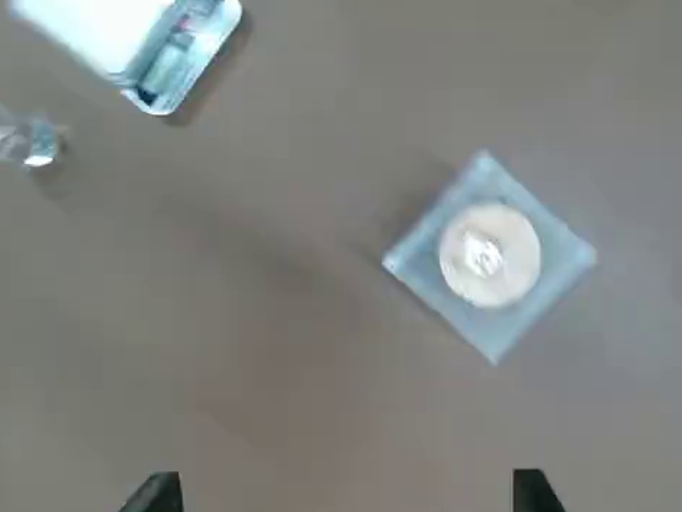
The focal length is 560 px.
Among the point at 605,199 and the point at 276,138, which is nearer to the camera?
the point at 605,199

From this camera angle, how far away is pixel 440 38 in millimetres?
578

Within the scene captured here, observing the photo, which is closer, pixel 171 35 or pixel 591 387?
pixel 591 387

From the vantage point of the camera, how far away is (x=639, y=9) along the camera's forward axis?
1.793 feet

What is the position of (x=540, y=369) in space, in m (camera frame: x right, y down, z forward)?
(0.209, 0.119, 0.571)

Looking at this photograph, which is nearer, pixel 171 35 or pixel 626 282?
pixel 626 282

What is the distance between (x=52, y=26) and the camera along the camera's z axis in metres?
0.605

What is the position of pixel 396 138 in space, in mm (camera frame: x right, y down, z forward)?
(59, -122, 588)

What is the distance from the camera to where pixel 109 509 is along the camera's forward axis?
652 millimetres

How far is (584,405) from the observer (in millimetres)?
564

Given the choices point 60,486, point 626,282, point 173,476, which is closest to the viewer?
point 173,476

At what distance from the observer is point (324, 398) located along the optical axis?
608 mm

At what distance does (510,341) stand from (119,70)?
0.471 m

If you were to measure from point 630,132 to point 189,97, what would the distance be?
18.20 inches

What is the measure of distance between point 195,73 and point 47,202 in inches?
8.88

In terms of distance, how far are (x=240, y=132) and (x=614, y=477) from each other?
0.540 meters

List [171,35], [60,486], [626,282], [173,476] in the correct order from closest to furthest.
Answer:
[173,476], [626,282], [171,35], [60,486]

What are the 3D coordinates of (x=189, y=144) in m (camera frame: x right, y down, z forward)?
(-0.162, -0.120, 0.624)

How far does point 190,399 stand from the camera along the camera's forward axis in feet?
2.076

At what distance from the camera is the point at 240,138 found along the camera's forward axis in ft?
2.018

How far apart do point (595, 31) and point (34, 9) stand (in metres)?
0.573

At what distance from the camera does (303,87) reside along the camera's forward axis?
23.72 inches

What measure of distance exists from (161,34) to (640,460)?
0.664 metres
